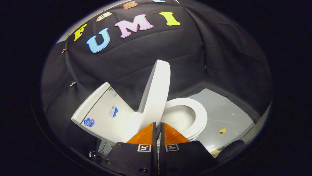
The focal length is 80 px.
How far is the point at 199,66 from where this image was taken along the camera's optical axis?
886 millimetres

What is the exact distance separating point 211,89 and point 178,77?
0.503 m

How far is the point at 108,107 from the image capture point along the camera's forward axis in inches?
14.20

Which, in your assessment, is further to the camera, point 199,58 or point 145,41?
point 199,58

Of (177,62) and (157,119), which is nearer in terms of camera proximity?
(157,119)

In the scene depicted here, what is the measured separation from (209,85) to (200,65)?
35.3 centimetres

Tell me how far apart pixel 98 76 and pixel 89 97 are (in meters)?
0.611

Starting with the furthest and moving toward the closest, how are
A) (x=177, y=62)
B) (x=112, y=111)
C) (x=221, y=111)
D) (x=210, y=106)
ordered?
(x=177, y=62), (x=210, y=106), (x=221, y=111), (x=112, y=111)

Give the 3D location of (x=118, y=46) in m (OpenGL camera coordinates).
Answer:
(-0.380, 0.498, -0.582)

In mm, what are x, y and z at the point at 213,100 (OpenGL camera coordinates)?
(592, -120, -697)

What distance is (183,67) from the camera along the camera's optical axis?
0.846 meters

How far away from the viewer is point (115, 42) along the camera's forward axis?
554mm

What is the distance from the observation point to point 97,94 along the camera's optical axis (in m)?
0.316

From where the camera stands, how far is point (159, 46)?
66.5 cm

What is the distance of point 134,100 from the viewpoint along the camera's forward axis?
979mm

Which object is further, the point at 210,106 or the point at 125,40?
the point at 210,106

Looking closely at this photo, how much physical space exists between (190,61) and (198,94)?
0.458 metres

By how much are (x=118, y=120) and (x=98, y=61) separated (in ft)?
2.353

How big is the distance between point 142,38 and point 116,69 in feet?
1.448

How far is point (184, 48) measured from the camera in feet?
2.334

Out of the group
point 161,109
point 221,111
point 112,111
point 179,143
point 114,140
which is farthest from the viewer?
point 221,111

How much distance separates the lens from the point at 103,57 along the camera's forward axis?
605 mm

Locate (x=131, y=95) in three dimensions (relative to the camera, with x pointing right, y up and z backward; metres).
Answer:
(-0.324, -0.055, -0.920)
